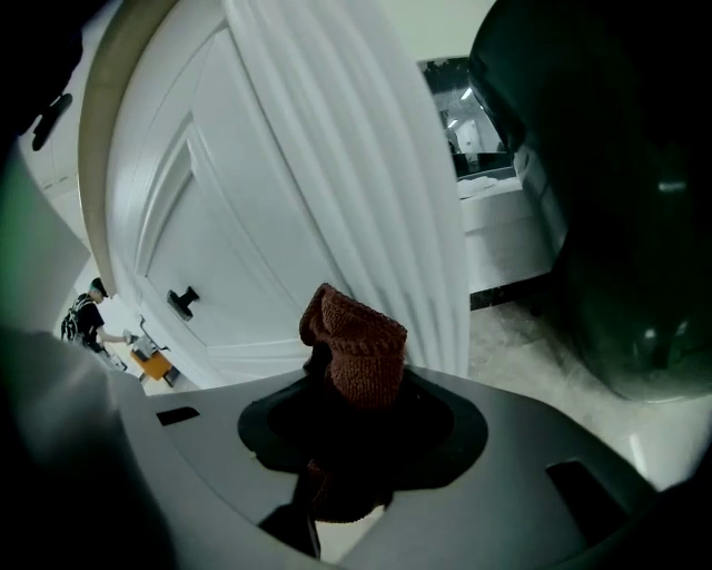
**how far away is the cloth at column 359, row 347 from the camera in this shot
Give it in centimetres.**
7.3

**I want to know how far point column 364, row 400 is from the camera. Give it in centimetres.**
7.2

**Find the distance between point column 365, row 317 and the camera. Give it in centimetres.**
8.2

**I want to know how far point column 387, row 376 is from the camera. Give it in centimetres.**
7.3

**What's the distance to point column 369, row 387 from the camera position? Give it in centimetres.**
7.2

